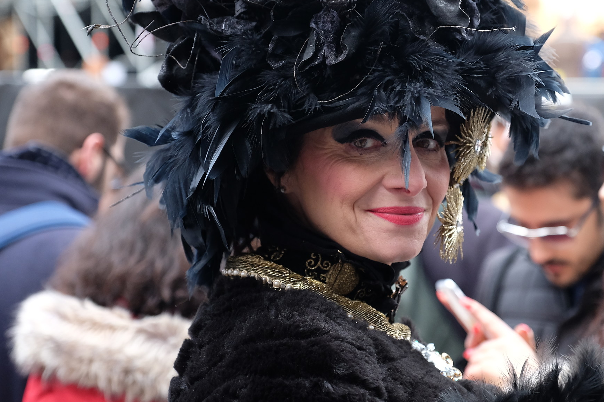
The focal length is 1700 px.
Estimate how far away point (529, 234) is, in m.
2.743
